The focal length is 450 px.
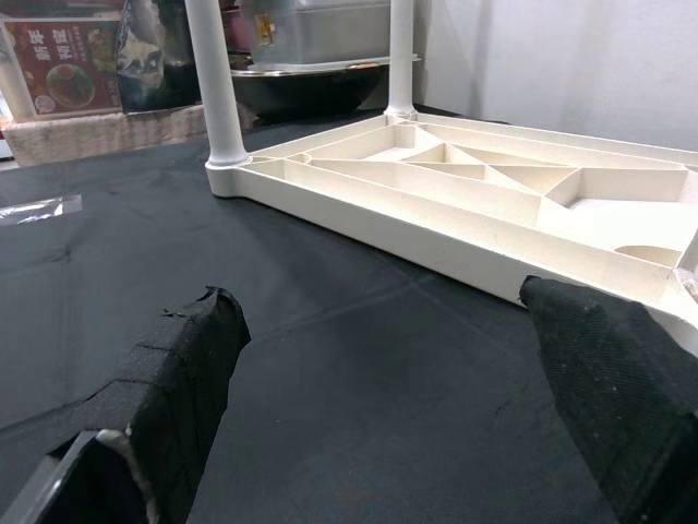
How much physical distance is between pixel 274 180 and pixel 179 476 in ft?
1.353

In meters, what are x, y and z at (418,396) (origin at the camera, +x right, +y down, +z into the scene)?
(0.035, 0.072, 0.239)

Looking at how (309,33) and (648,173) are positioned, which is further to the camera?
(309,33)

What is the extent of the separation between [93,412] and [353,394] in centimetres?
19.2

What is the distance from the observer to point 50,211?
1.616ft

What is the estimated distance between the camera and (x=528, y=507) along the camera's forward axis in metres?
0.183

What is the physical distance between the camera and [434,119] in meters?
0.675

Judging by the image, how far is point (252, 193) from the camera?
49.7 cm

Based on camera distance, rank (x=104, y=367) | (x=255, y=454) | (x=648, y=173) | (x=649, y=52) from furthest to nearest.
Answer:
(x=649, y=52) > (x=648, y=173) > (x=104, y=367) > (x=255, y=454)

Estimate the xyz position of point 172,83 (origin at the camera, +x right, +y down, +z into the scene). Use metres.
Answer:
(-0.416, -0.412, 1.031)

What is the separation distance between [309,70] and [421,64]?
9.88 inches

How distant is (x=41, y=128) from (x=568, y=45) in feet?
3.276

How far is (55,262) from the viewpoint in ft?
1.277

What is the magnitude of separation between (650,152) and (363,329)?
1.378 feet

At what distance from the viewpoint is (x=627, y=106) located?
593 millimetres

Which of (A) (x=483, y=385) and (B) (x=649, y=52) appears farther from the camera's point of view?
(B) (x=649, y=52)

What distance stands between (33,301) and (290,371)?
0.725 feet

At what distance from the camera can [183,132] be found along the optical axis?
3.426ft

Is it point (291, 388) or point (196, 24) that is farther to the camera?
point (196, 24)

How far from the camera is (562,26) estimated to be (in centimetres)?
64.0

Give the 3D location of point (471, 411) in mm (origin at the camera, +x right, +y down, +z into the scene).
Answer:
(61, 77, 229)

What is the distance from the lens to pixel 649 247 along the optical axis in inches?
11.72

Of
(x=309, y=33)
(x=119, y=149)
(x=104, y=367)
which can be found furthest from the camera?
(x=119, y=149)
